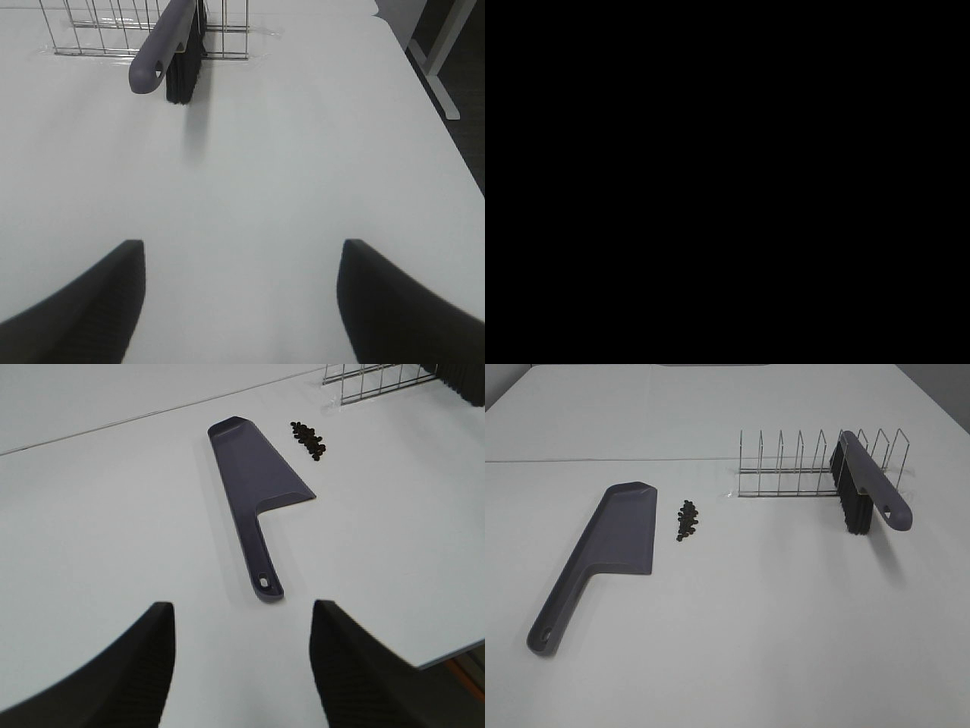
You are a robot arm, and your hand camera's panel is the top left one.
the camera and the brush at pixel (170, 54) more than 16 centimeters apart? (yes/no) Yes.
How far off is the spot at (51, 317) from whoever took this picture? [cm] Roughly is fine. About 7 centimeters.
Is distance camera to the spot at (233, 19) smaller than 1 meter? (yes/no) Yes.
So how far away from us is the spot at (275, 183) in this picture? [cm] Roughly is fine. About 44 centimeters.
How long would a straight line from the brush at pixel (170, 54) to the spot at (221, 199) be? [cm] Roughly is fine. It comes to 16 centimeters.
